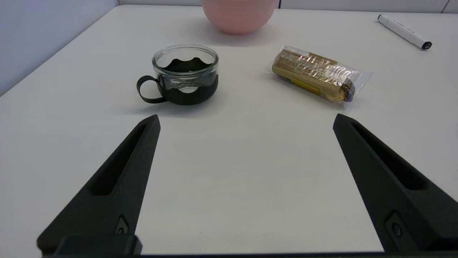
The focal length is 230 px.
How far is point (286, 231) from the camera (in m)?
0.177
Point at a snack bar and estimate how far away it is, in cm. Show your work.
Position in the image: (316, 73)
Opposite edges: (313, 93), (325, 58)
Size in pixels = √((325 − 313)² + (93 − 58)²) = 37 px
Real size ≈ 4.9 cm
Distance = focal length × real size ÷ size in pixels = 230 × 4.9 ÷ 37 = 30.5 cm
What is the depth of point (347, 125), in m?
0.109
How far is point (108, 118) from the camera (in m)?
0.270
